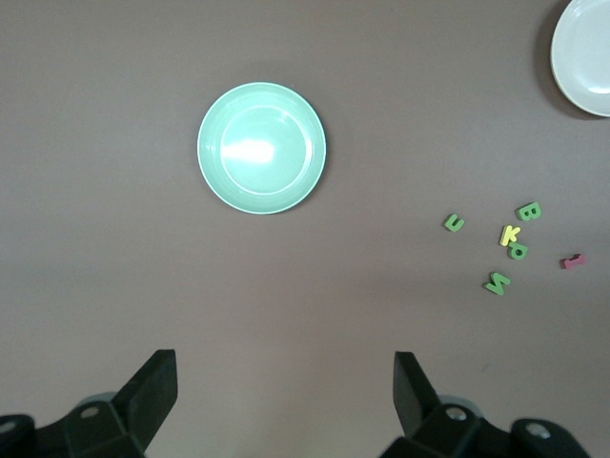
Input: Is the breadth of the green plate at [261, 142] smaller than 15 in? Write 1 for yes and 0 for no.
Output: 1
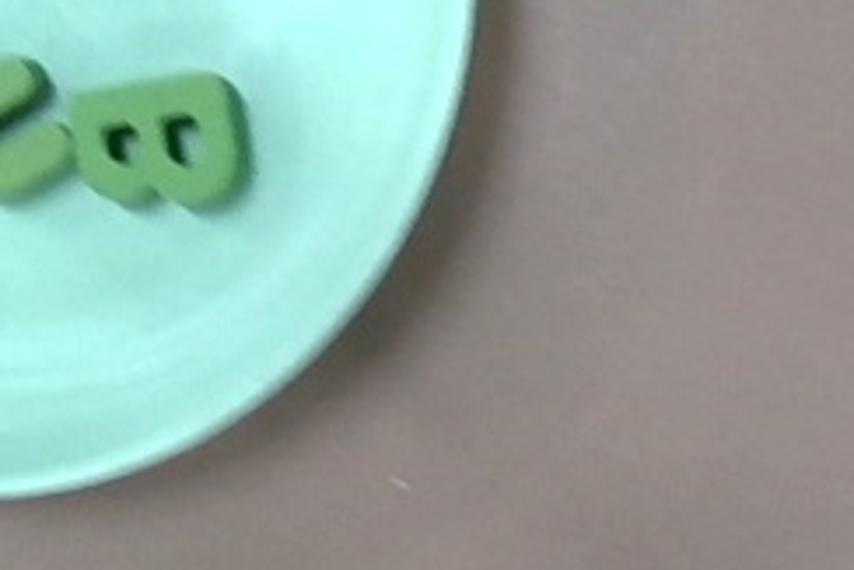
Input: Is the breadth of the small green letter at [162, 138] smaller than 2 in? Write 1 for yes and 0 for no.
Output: 1
